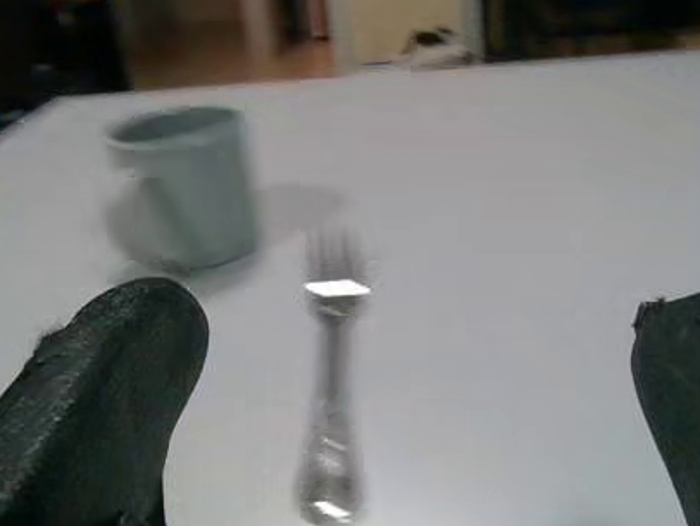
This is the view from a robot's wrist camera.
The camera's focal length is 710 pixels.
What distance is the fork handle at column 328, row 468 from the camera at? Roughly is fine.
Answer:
The depth is 10 in.
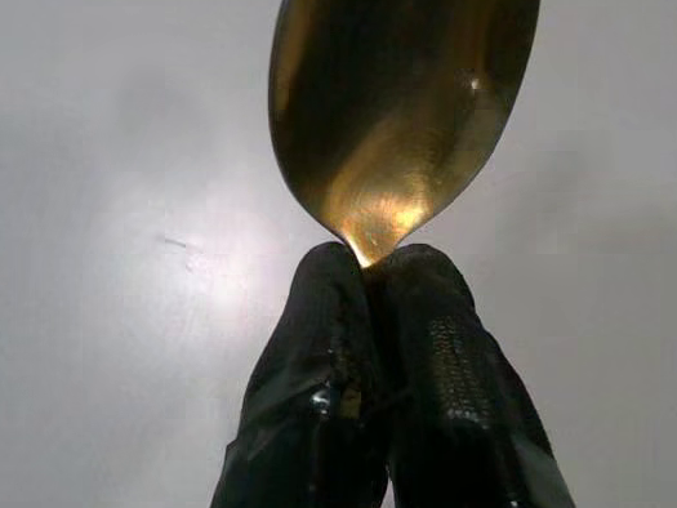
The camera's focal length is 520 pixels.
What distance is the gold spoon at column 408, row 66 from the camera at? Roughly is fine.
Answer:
The depth is 4 in.
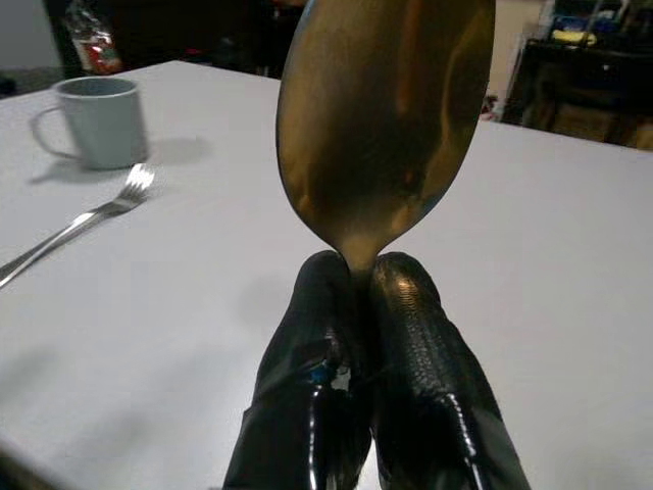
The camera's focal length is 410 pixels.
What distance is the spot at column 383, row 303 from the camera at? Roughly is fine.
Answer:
The depth is 3 in.
